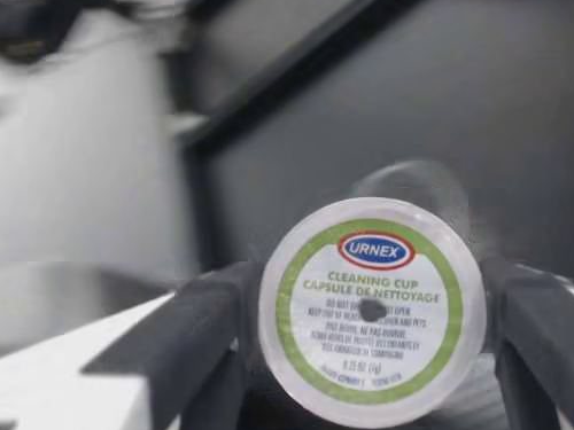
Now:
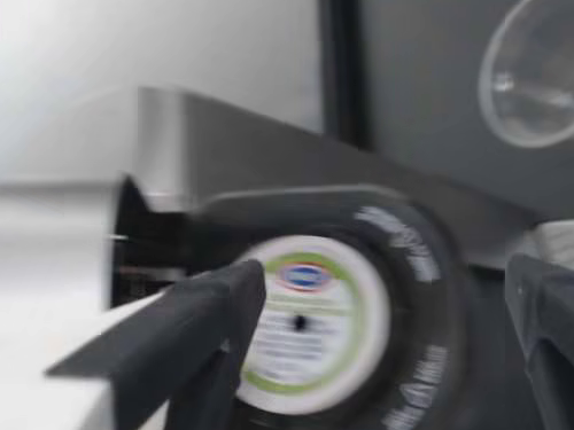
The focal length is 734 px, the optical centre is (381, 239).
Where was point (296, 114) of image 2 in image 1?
[176, 279]
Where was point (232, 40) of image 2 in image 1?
[110, 213]
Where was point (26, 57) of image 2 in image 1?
out of view
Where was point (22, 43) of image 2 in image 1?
out of view
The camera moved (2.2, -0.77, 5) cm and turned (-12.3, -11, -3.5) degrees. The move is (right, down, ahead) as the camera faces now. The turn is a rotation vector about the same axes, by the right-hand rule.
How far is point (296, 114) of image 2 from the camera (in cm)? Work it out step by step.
Match in image 1: (176, 279)
Lens distortion: small
With the camera's turn undone = (176, 279) rotated by (12.3, 11, 3.5) degrees = (323, 113)
Disparity in x = 323 − 296 = 27 px
Pixels from centre = 323 − 381 = -58 px
Depth = (focal length × move right − pixels from centre × move ahead) / disparity = (734 × 2.2 − (-58) × 5) / 27 = (1614.8 − (-290)) / 27 = 1904.8 / 27 = 70.5 cm
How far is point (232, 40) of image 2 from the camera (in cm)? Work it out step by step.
Match in image 1: (110, 213)
Lens distortion: small
With the camera's turn undone = (110, 213) rotated by (12.3, 11, 3.5) degrees = (262, 44)
Disparity in x = 262 − 232 = 30 px
Pixels from centre = 262 − 381 = -119 px
Depth = (focal length × move right − pixels from centre × move ahead) / disparity = (734 × 2.2 − (-119) × 5) / 30 = (1614.8 − (-595)) / 30 = 2209.8 / 30 = 73.7 cm
